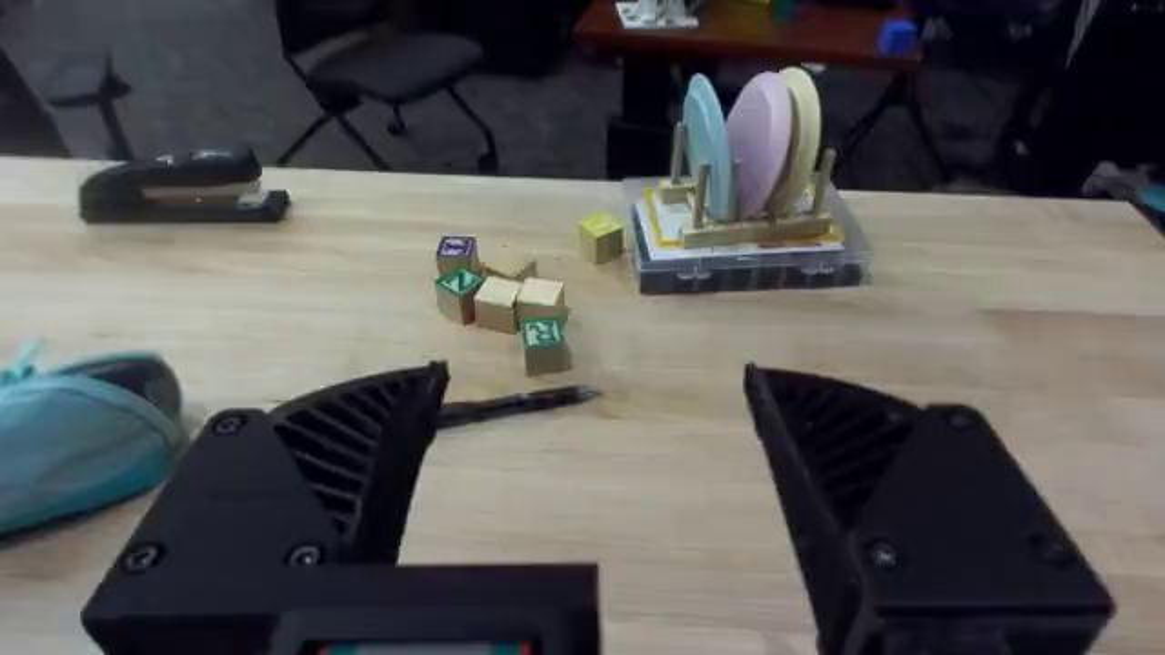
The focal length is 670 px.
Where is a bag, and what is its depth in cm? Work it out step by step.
Pixel: (73, 439)
Edge pixels: (94, 357), (94, 510)
Span in pixels = 510 − 357 = 153 px
True span ≈ 9.3 cm
Depth = focal length × true span / span in pixels = 670 × 9.3 / 153 = 40.7 cm
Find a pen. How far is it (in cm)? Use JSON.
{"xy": [519, 406], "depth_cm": 45.8}
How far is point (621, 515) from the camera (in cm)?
40.3
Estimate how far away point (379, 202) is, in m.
0.656
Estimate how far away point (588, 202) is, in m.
0.659
